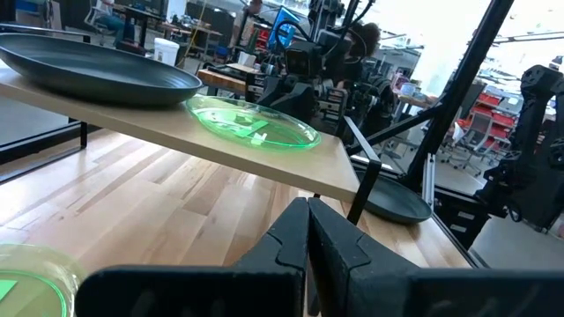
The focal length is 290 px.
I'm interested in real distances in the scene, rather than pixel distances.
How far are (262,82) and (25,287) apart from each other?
40.8 centimetres

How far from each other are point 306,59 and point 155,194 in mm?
316

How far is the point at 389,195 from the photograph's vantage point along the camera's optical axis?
26.47 inches

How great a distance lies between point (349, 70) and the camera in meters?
0.540

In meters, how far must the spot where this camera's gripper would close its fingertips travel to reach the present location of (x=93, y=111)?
0.228

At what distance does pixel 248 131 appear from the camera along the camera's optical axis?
0.989 feet

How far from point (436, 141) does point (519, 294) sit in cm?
79.7

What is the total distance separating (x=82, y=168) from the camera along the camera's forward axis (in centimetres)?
42.3

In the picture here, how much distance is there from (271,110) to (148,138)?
195 millimetres

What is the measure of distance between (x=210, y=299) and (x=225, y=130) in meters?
0.255

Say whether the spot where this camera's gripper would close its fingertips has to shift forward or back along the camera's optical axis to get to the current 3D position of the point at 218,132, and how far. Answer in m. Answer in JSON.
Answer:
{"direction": "forward", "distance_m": 0.171}

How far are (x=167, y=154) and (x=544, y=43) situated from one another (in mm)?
4516

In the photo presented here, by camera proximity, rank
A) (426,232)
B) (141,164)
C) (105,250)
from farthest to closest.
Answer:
(426,232) > (141,164) > (105,250)

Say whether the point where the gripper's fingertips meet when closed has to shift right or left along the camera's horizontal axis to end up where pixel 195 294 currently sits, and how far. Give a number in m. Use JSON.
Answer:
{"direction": "left", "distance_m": 0.021}

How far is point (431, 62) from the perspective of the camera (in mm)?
3408

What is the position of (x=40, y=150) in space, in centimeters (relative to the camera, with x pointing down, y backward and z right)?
(-1.7, -42.9, -37.0)

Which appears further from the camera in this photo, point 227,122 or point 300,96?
point 300,96

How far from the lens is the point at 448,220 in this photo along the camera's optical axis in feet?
2.628

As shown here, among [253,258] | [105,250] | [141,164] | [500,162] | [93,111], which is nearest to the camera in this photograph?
[253,258]

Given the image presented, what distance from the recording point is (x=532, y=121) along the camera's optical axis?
72.1 centimetres

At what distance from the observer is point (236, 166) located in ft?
0.821

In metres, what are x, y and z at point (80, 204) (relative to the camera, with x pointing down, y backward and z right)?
(0.055, -0.353, -0.254)

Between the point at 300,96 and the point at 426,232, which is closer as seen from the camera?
the point at 300,96

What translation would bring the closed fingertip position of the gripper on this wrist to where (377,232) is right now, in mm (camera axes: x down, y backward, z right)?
(110, -400, 157)

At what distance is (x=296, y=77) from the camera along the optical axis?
48.5 centimetres

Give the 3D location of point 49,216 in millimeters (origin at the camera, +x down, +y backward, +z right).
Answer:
(63, -322, -268)

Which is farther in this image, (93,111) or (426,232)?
(426,232)
